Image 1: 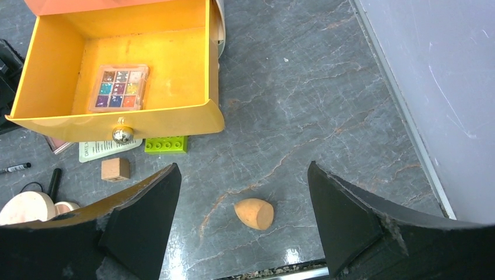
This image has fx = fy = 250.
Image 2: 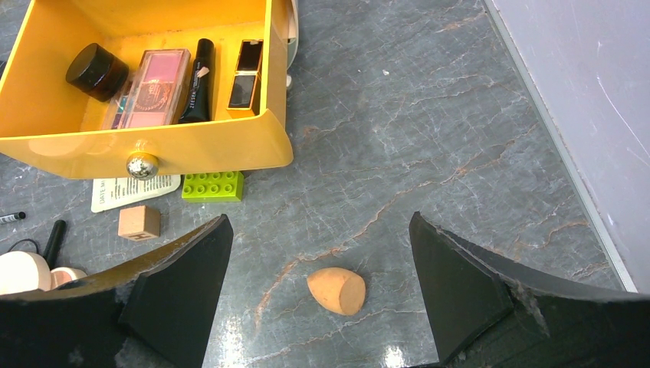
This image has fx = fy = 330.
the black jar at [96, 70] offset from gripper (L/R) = left 8 inches
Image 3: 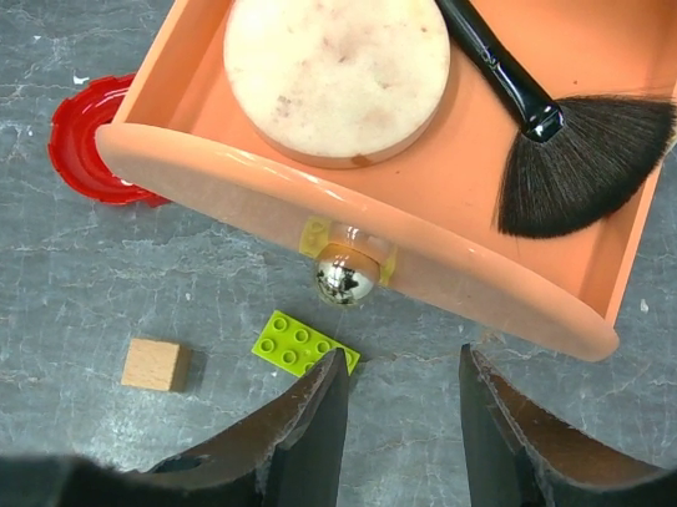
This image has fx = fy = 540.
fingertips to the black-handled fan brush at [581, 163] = 5 inches
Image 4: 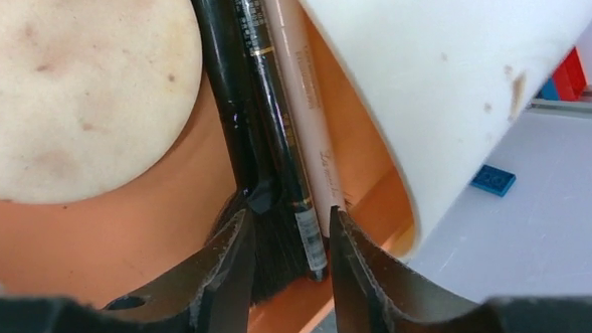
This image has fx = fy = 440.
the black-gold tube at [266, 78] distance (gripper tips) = 2 inches
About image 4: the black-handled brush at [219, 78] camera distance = 6 inches
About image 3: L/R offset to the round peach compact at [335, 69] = left 1 inch
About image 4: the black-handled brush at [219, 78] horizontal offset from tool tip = left 1 inch
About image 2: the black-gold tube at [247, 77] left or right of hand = left
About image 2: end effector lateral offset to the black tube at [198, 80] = left 4 inches
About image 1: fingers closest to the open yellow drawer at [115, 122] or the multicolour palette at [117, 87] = the open yellow drawer
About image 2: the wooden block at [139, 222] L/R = left
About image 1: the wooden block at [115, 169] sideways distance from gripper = left 8 inches
